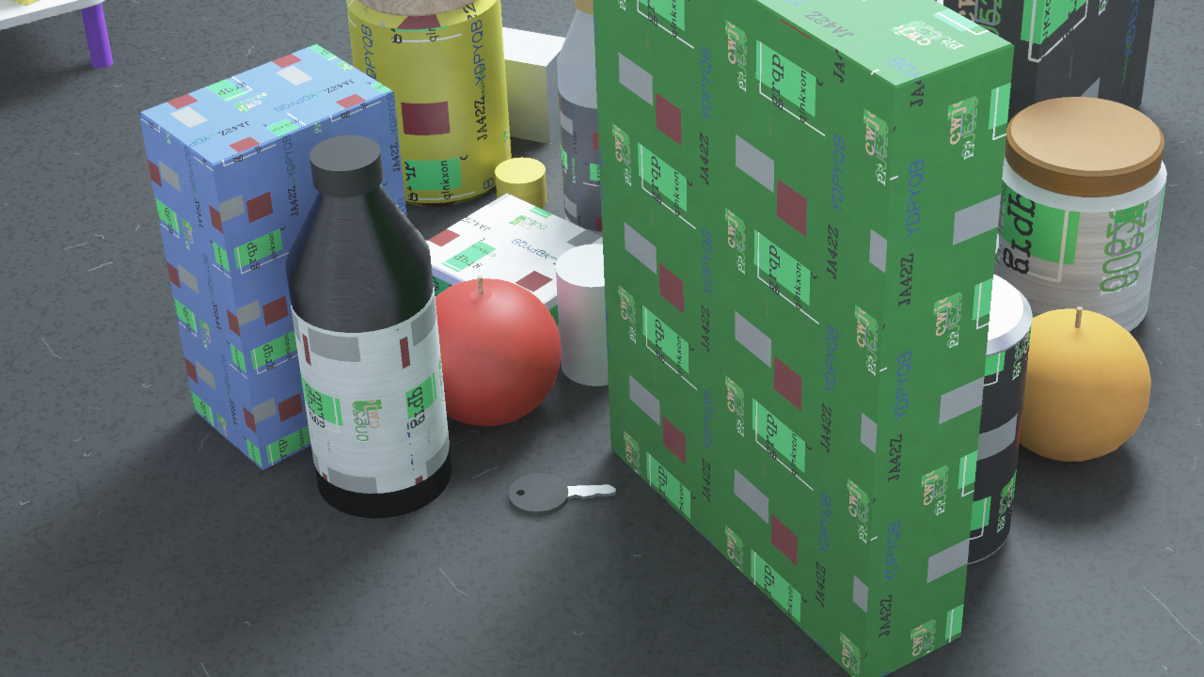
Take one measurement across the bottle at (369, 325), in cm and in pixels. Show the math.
Real size ~ 6.2 cm
Endpoints: (295, 335), (435, 317)
Size in the image = sqrt((435 - 295)**2 + (335 - 317)**2) = 141 px
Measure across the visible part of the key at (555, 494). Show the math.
Real size ~ 4.9 cm
Endpoints: (509, 494), (613, 494)
Size in the image = 613 - 509 = 104 px
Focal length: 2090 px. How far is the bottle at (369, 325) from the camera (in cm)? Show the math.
Depth = focal length * real size / size in the image = 2090 * 6.2 / 141 = 91.9 cm
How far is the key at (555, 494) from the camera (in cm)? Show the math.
Depth = focal length * real size / size in the image = 2090 * 4.9 / 104 = 98.5 cm
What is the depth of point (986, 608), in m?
0.897
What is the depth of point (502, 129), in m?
1.173
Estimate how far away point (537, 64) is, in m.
1.202
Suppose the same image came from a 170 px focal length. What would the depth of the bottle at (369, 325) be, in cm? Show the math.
Depth = focal length * real size / size in the image = 170 * 6.2 / 141 = 7.5 cm
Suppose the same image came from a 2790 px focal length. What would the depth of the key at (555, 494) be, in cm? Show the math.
Depth = focal length * real size / size in the image = 2790 * 4.9 / 104 = 131.5 cm
